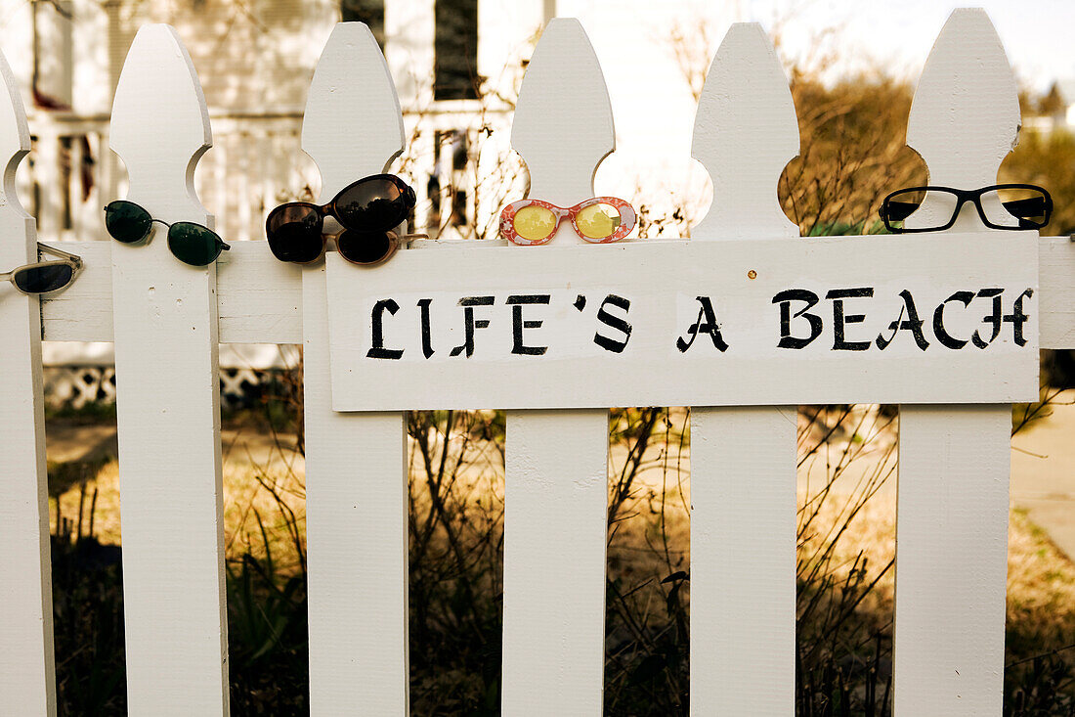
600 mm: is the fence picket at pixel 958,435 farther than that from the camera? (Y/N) Y
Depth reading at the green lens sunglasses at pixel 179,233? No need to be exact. 973 mm
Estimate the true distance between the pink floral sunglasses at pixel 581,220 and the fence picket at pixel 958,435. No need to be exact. 365 mm
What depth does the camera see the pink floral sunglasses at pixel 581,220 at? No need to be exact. 956 mm
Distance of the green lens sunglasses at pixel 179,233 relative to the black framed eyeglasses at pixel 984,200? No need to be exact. 677 mm
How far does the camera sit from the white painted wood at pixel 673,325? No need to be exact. 945 mm
